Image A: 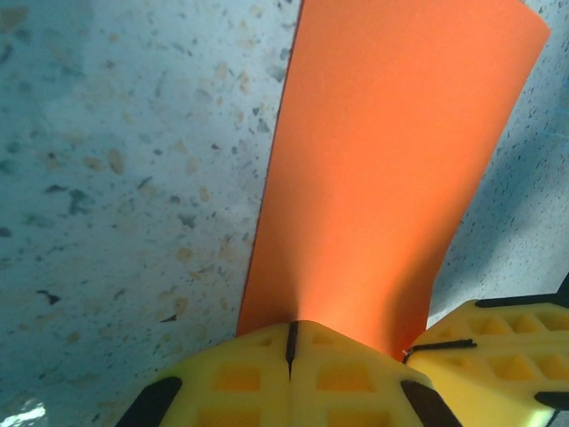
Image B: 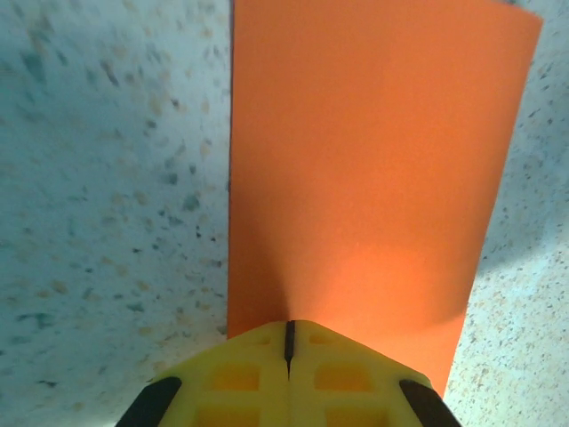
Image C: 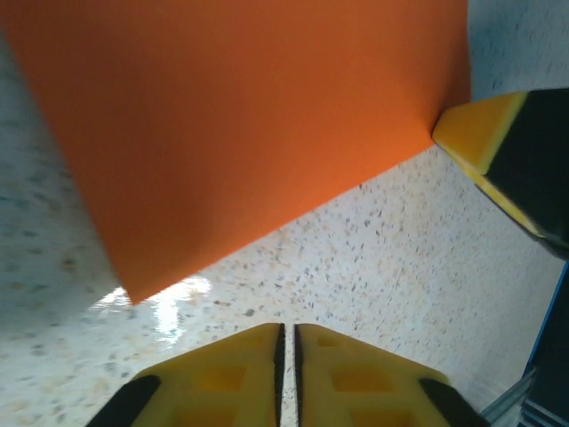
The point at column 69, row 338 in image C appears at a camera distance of 96 millimetres.
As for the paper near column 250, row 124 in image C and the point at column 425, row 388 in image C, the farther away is the paper near column 250, row 124 in image C.
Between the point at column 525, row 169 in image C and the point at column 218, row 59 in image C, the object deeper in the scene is the point at column 525, row 169 in image C.
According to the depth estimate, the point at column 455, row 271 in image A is 162 millimetres from the camera.
